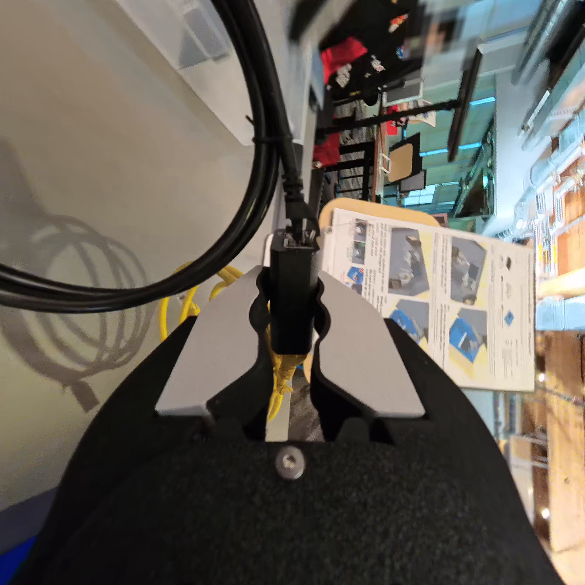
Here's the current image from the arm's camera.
1. The surface at x=108, y=104 is how far from the camera in cm?
22.0 cm
2. If you measured straight from the surface at x=77, y=306 to the surface at x=509, y=338 with a ruler, what would you get in cm?
61.5 cm
3. Quick one: how much further out is the surface at x=540, y=245 than the surface at x=77, y=306 in cm?
385.1 cm
4. Pick the nearer of the surface at x=509, y=338 and the surface at x=570, y=567.
The surface at x=509, y=338
5. From the camera's point of view, is the surface at x=122, y=364 more than 36 cm away? (yes/no)
No
6. please estimate depth for the surface at x=400, y=178
(Unit: cm)
248.7 cm
